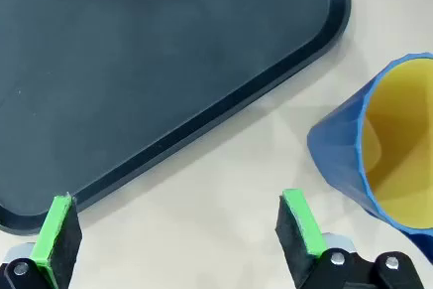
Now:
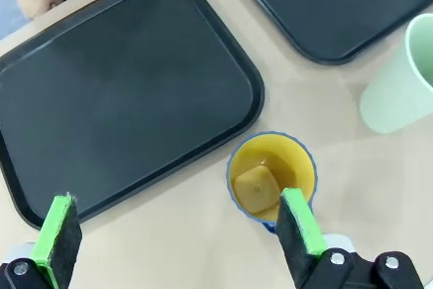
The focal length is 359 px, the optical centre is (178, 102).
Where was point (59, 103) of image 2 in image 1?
[21, 27]
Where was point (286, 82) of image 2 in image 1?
out of view
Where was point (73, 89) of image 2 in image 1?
[41, 3]
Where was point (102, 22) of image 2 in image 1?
out of view
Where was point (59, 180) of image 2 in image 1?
[30, 149]
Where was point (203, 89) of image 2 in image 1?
out of view
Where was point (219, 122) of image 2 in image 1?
[282, 38]
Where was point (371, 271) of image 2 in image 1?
on the gripper
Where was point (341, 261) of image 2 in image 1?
on the gripper
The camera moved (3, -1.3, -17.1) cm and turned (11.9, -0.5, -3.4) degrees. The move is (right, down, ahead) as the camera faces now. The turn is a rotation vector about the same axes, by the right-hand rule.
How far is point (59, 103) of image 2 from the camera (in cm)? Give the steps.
In image 1: (21, 27)
Lens distortion: too large to triangulate
Depth ~ 45.4 cm
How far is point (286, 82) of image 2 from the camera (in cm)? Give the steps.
In image 1: out of view, so can't triangulate
Depth ~ 43.7 cm
